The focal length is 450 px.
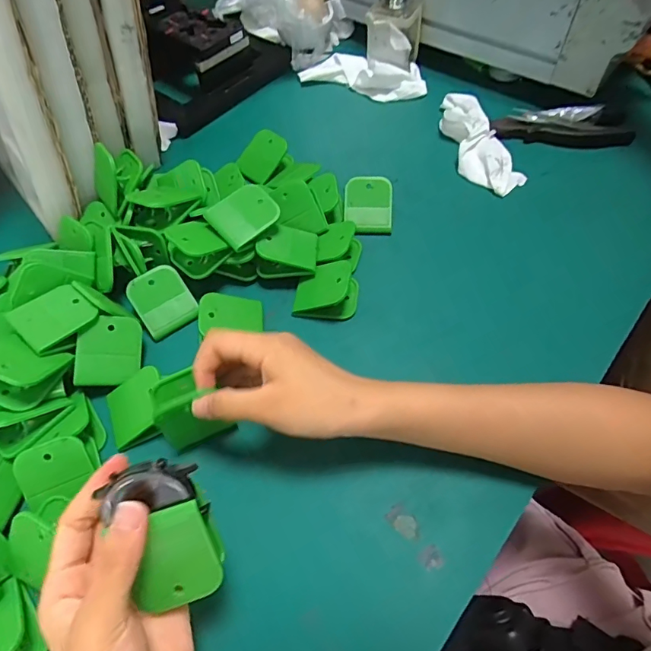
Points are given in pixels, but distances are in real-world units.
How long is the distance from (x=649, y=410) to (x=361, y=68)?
49.4cm

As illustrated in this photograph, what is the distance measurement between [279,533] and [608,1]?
1.779ft

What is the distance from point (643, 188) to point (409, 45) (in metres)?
0.305

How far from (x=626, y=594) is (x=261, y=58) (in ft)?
2.402

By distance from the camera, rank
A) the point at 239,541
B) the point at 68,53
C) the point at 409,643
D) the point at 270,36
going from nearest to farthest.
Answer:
1. the point at 409,643
2. the point at 239,541
3. the point at 68,53
4. the point at 270,36

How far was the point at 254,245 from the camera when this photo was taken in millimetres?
396

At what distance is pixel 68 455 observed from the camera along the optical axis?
316mm

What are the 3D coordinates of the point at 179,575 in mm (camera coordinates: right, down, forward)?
(-76, 129, 235)

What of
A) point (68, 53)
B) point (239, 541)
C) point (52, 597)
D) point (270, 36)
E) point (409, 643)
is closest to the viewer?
point (52, 597)

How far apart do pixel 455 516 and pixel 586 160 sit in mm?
419

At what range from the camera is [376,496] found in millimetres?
323

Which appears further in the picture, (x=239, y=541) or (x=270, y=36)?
(x=270, y=36)

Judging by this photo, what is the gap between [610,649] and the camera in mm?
396

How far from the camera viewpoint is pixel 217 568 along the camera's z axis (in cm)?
23.6

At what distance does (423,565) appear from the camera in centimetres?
29.8

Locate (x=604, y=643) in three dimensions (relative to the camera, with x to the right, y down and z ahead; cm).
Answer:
(24.4, 27.9, 39.9)

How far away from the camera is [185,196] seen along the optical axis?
0.421m

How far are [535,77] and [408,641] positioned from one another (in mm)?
563

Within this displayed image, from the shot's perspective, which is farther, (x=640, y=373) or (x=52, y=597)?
(x=640, y=373)

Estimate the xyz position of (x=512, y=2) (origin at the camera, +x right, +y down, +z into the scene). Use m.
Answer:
(0.199, -0.343, 0.483)

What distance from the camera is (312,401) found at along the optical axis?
0.923ft

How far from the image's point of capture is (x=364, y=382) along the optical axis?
0.960 ft

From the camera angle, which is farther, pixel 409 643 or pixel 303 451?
pixel 303 451
